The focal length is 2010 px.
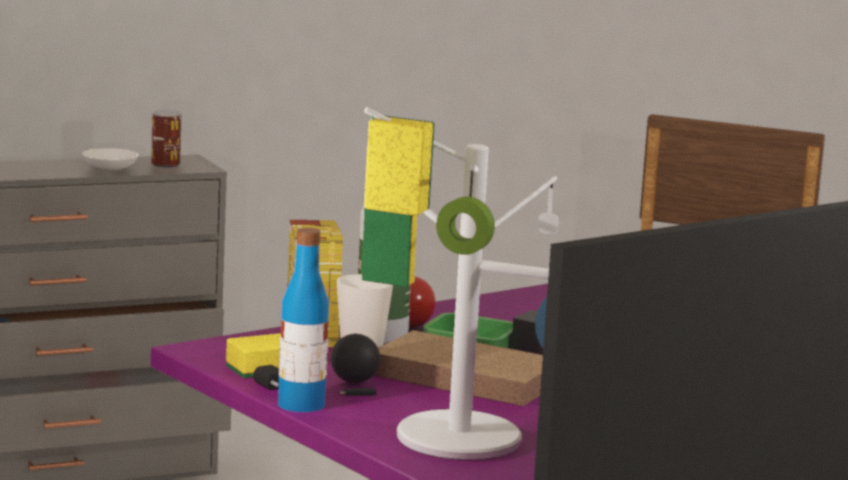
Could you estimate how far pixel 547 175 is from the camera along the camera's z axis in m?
5.587

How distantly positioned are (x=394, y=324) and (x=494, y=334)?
6.28 inches

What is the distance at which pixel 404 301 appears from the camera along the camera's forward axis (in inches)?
112.32

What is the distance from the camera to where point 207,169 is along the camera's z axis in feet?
14.897

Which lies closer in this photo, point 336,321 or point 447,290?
point 336,321

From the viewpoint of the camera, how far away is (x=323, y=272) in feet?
9.223

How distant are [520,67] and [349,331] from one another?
279.1 cm

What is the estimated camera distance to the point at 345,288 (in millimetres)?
2751

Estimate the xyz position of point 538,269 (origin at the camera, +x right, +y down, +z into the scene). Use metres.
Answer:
(0.137, 0.035, 2.401)

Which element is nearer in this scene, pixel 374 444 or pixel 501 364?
pixel 374 444

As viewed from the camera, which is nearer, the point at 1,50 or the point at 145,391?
the point at 145,391

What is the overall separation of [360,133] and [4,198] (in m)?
1.256

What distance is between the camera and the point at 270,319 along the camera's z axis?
17.514ft

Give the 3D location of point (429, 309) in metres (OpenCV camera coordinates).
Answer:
(0.008, 0.101, 2.930)

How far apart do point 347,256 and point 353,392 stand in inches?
108.81

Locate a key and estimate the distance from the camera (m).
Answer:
(548, 218), 2.546 m

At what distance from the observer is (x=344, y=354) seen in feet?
8.704

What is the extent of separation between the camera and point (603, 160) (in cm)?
565.1
